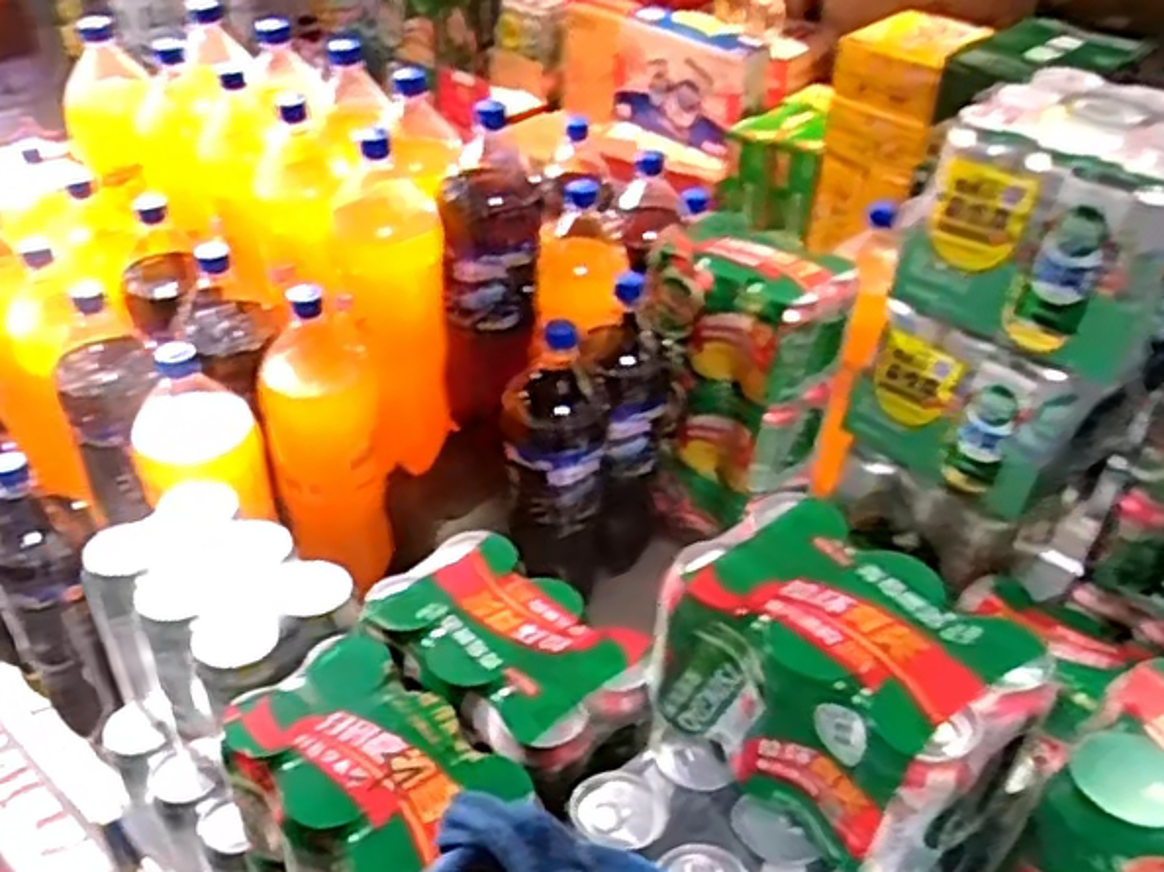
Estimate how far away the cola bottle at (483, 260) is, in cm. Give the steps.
Edges: (476, 106), (497, 409)
Real span ~ 30.7 cm
Span in pixels = sqrt((497 - 476)**2 + (409 - 106)**2) = 304 px
Focal length ~ 1110 px
Depth = focal length * real span / span in pixels = 1110 * 30.7 / 304 = 112.1 cm
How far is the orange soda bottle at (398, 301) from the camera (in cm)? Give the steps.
Edges: (376, 125), (409, 474)
Real span ~ 34.0 cm
Span in pixels = sqrt((409 - 376)**2 + (474 - 125)**2) = 351 px
Depth = focal length * real span / span in pixels = 1110 * 34.0 / 351 = 107.5 cm
